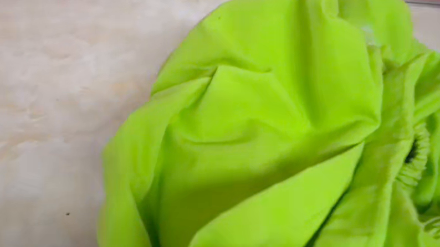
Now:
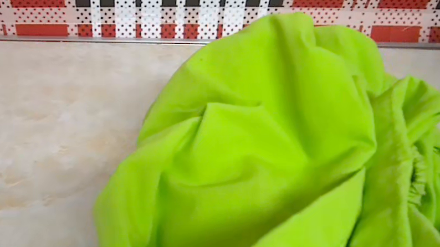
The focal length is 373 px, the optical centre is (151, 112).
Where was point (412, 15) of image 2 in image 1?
out of view
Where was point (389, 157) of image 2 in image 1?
[391, 133]
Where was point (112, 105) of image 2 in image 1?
[134, 49]
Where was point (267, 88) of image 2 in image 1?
[280, 53]
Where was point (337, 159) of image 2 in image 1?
[339, 131]
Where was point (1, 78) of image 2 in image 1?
[30, 14]
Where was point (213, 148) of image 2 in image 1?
[218, 108]
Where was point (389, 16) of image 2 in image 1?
out of view
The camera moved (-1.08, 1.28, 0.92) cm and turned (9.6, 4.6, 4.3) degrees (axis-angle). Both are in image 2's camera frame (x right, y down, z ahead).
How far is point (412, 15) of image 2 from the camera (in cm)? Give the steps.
Match in image 1: out of view, so can't triangulate
Depth by eye ~ 50.1 cm
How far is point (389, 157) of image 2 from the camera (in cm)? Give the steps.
Match in image 1: (391, 133)
Lens distortion: small
Without the rotation = (391, 133) rotated by (-9.6, -4.6, -4.3) degrees = (358, 178)
Shift in x = 358 - 389 = -31 px
Pixels from centre = 358 - 151 = 207 px
Depth = (focal length * move right - pixels from centre * move ahead) / shift = (373 * (-1.08) - 207 * 0.92) / (-31) = (-402.84 - 190.44) / (-31) = -593.28 / (-31) = 19.1 cm
